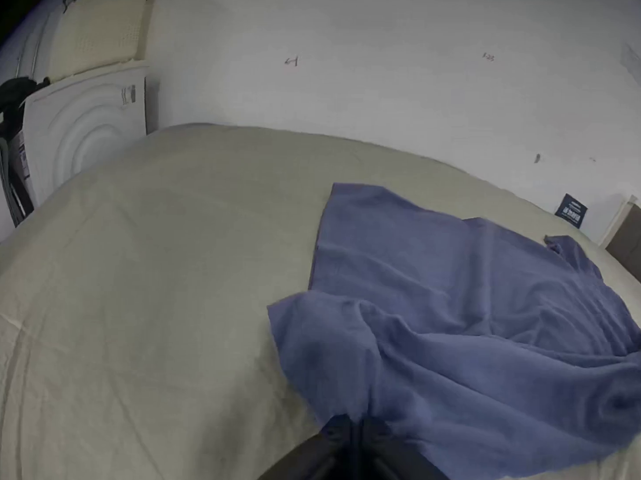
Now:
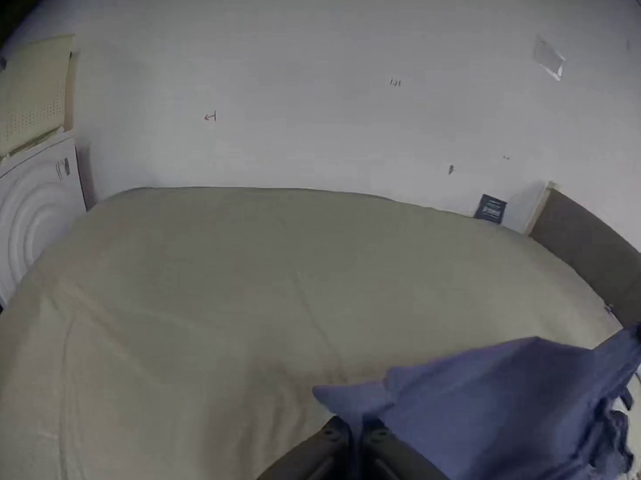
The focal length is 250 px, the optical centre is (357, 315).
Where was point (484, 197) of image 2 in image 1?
[566, 197]
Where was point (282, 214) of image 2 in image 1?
[355, 155]
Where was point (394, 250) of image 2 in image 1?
[478, 211]
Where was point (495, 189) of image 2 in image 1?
[577, 191]
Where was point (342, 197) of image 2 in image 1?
[420, 160]
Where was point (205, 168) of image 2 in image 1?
[277, 112]
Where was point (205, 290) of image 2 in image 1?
[250, 193]
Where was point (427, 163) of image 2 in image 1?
[512, 145]
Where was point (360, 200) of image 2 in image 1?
[439, 167]
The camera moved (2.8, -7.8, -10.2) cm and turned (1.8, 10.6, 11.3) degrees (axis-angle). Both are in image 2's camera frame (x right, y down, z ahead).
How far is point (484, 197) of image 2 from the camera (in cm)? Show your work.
Same point in image 1: (566, 197)
Lens distortion: too large to triangulate
Depth by eye: about 103.2 cm
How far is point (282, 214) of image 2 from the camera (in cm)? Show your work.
Same point in image 1: (355, 155)
Lens distortion: too large to triangulate
Depth by eye: about 62.5 cm
